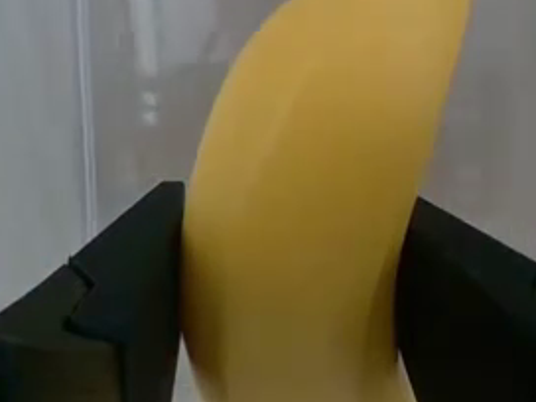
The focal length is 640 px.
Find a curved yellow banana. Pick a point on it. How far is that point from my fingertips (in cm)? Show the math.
Where the fingertips would meet: at (293, 220), depth ≈ 11.0 cm
Curved yellow banana: at (322, 125), depth ≈ 7.0 cm
Ahead = object depth - fingertip depth = 7.0 - 11.0 = -4.0 cm
Right of the fingertips ≈ 0.0 cm
Down from the fingertips ≈ -1.7 cm
Total distance = √(ahead² + right² + down²) = √((-4.0)² + 0.0² + (-1.7)²) = 4.3 cm
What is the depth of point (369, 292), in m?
0.08
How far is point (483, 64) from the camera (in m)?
0.14
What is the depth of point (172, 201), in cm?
9.9
